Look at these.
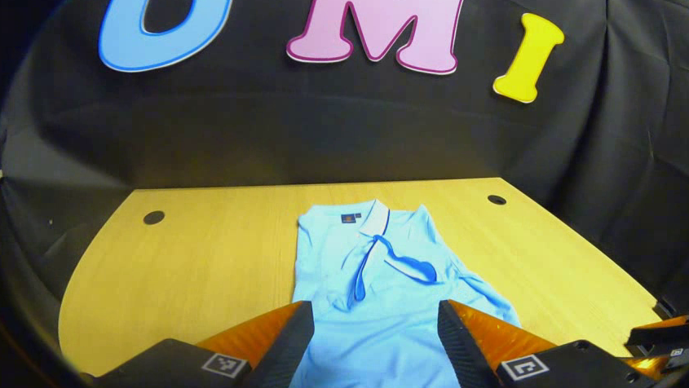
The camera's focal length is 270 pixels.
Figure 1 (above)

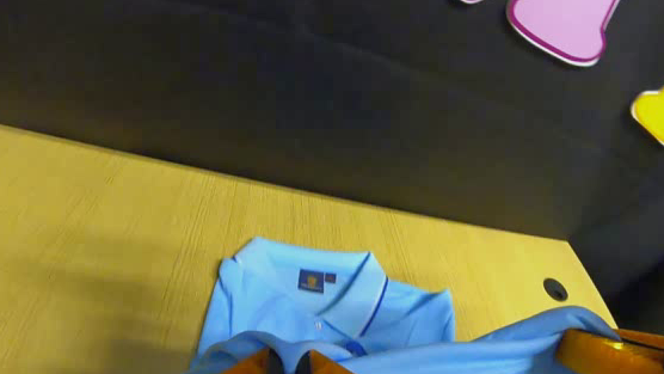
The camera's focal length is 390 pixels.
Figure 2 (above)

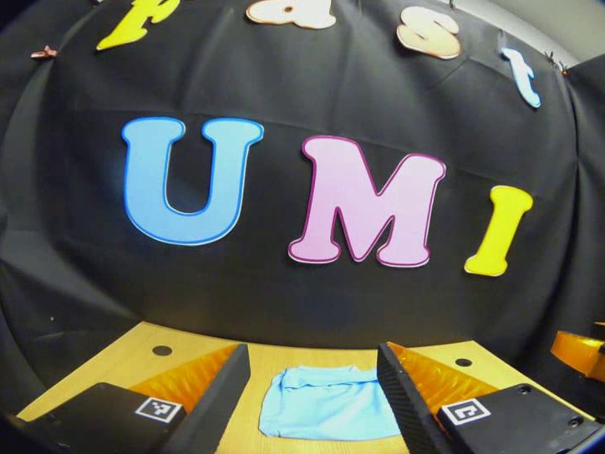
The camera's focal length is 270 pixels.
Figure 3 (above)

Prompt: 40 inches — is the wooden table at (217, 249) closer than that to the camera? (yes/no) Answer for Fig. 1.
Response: Yes.

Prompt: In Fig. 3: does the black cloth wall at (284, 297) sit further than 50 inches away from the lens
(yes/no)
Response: No.

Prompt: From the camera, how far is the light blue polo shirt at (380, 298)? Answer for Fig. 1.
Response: Roughly 12.8 inches.

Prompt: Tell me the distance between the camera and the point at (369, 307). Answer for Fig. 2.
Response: Roughly 15.0 inches.

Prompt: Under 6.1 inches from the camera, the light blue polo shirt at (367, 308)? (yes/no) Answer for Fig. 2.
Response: No.

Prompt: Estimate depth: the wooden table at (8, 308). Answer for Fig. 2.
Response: Roughly 9.1 inches.

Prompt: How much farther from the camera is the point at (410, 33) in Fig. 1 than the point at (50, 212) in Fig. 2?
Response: 2.5 inches.

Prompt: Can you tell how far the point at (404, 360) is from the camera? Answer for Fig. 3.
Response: Roughly 4.7 inches.

